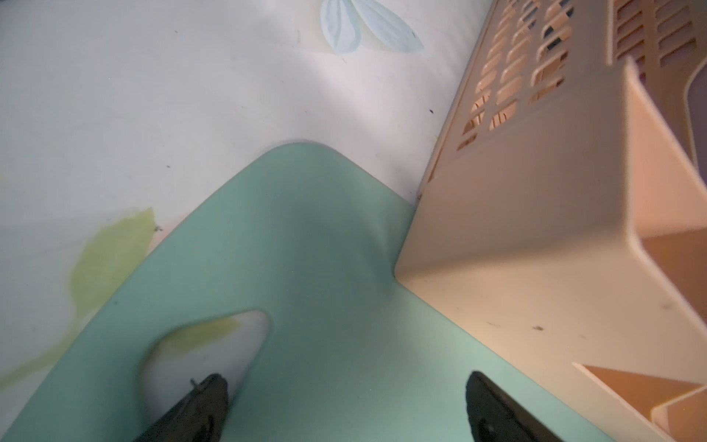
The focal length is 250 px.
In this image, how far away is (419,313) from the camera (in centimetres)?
13.9

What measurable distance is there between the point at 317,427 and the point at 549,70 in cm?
20.2

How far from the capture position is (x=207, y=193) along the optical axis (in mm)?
109

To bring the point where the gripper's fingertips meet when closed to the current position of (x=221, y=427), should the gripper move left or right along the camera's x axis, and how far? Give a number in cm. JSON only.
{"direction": "left", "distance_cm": 4.6}

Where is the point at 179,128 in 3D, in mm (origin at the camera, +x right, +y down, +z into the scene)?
(-75, -42, 110)

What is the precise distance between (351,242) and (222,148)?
75mm

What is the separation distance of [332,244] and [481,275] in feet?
0.223

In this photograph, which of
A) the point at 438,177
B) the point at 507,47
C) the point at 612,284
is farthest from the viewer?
the point at 507,47

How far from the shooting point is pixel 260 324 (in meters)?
0.104

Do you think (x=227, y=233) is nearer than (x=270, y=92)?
Yes

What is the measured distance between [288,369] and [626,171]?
0.416 ft

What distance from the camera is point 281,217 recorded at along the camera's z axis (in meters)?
0.119

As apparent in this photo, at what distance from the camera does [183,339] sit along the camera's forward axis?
92 mm

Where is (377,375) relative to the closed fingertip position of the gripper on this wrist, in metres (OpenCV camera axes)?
(0.014, 0.016, 0.025)

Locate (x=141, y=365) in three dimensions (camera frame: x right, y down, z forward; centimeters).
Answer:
(-7.2, 4.4, 8.6)

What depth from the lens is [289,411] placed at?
10.1 cm

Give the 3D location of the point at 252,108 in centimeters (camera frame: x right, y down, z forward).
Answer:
(-4.9, -5.8, 12.7)

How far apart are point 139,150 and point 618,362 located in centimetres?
20.5

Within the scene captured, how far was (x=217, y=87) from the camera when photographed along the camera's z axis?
12.2 cm

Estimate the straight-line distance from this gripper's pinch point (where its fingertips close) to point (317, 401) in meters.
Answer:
0.026

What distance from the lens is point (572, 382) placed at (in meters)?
0.131

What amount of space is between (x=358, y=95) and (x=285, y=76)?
0.047 m

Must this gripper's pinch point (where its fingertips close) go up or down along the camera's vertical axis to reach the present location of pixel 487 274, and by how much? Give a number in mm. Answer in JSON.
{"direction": "up", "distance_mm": 35}

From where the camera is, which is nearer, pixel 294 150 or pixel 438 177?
pixel 294 150

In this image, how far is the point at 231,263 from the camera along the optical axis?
105 millimetres

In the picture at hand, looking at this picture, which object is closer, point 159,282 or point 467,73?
point 159,282

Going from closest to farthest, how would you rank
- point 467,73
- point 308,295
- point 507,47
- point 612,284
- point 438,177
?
point 612,284 < point 308,295 < point 438,177 < point 507,47 < point 467,73
